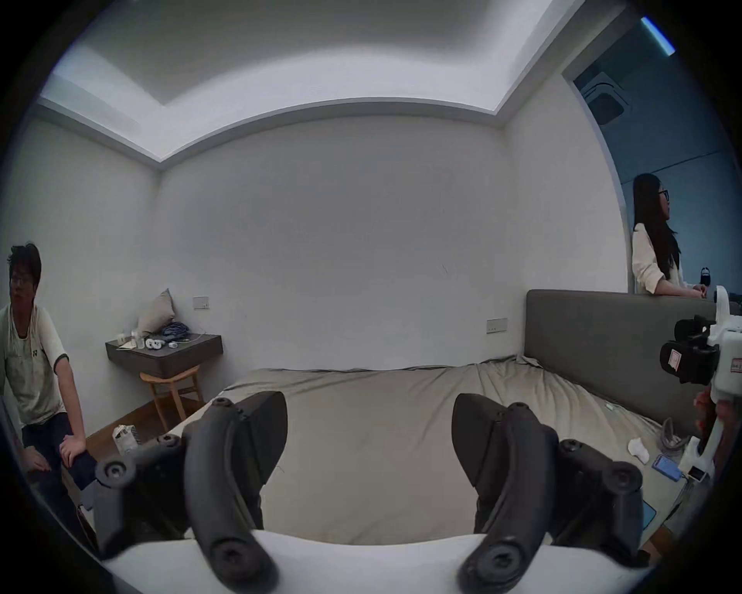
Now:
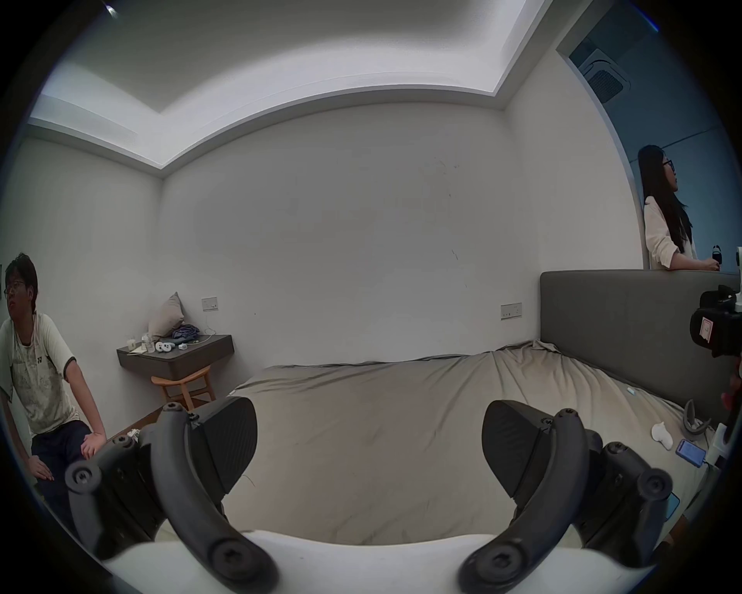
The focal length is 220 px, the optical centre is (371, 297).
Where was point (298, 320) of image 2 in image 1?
[288, 324]
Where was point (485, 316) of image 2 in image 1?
[471, 330]
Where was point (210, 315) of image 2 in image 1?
[201, 314]
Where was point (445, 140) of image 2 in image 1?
[444, 157]
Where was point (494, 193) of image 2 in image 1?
[487, 211]
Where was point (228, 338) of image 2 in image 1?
[218, 338]
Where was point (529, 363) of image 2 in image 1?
[511, 377]
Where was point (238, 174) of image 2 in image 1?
[237, 175]
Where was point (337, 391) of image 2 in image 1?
[325, 397]
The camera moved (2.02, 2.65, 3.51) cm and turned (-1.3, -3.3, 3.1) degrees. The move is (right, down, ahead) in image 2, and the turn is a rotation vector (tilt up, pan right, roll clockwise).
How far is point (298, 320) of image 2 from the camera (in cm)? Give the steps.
In image 1: (288, 324)
Lens distortion: small
Without the rotation = (288, 324) rotated by (1.3, 3.3, -3.1) degrees = (304, 322)
Disparity in x = 304 - 298 = 6 px, too small to triangulate
Depth by eye ≈ 137.7 cm
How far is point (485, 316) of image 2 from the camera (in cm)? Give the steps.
In image 1: (471, 330)
Lens distortion: too large to triangulate
Depth by eye ≈ 130.8 cm
